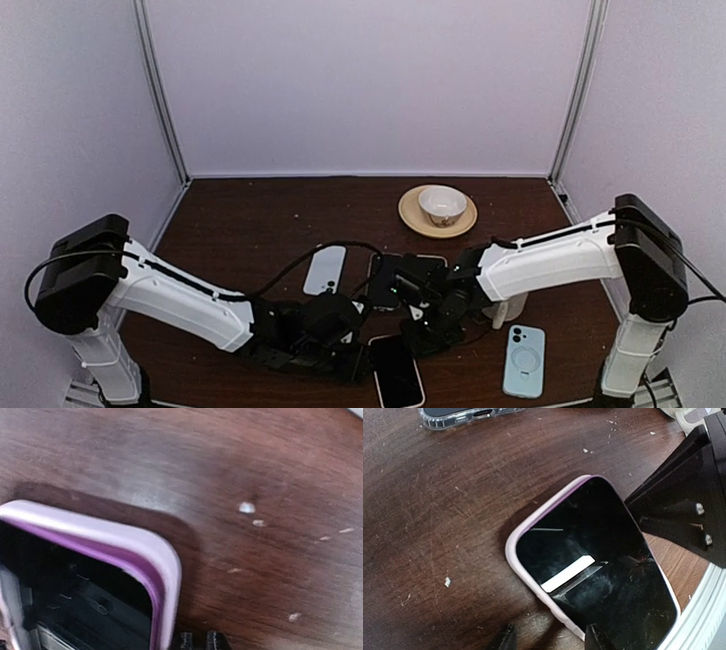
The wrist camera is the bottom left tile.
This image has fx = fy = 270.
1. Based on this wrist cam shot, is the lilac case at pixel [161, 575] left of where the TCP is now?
yes
